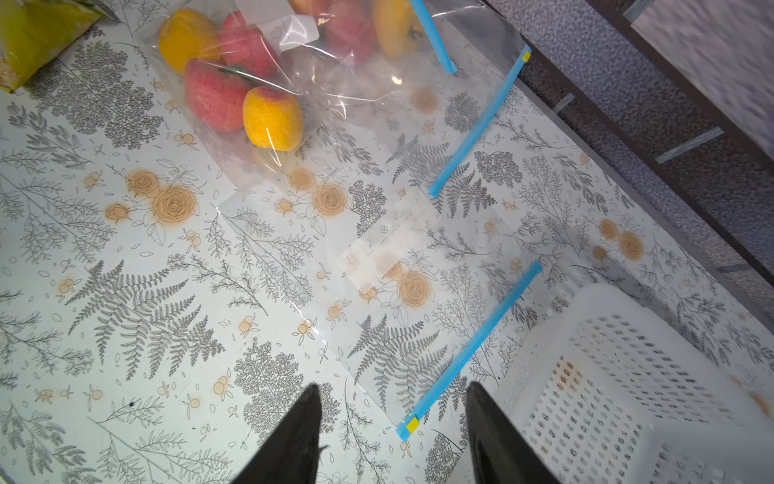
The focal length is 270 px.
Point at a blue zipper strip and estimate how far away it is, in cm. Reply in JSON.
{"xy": [406, 427], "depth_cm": 29.3}
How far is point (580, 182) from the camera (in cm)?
40.8
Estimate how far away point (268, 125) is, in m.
0.288
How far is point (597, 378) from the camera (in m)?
0.348
